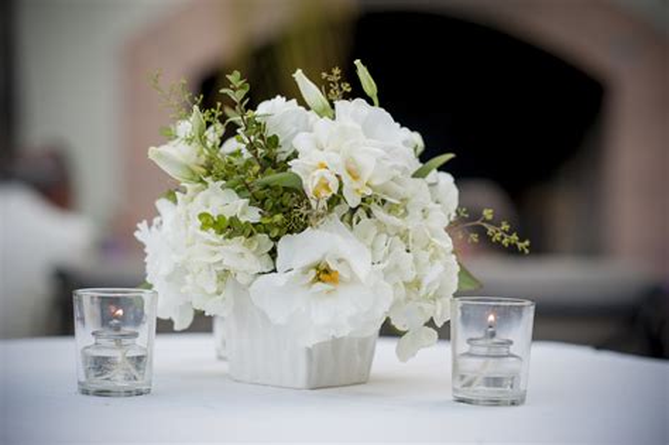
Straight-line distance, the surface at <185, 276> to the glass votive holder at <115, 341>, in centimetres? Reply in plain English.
Straight-line distance, the surface at <185, 276> to the glass votive holder at <115, 341>: 7.0 cm.
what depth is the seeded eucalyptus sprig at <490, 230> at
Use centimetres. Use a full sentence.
The camera sees the seeded eucalyptus sprig at <490, 230> at a depth of 119.4 cm.
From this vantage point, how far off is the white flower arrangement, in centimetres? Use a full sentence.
The white flower arrangement lies at roughly 114.4 cm from the camera.
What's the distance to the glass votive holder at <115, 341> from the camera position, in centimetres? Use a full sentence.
From the lens, the glass votive holder at <115, 341> is about 114.8 cm away.
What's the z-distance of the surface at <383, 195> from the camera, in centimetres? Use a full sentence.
Relative to the camera, the surface at <383, 195> sits at a depth of 114.1 cm.
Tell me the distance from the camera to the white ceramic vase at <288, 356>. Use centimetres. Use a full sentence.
The distance from the camera to the white ceramic vase at <288, 356> is 117.5 cm.
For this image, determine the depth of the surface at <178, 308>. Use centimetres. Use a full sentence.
In camera coordinates, the surface at <178, 308> has a depth of 120.7 cm.
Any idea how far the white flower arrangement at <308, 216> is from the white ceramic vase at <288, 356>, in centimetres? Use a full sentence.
Measured point to point, the white flower arrangement at <308, 216> and the white ceramic vase at <288, 356> are 10.3 cm apart.
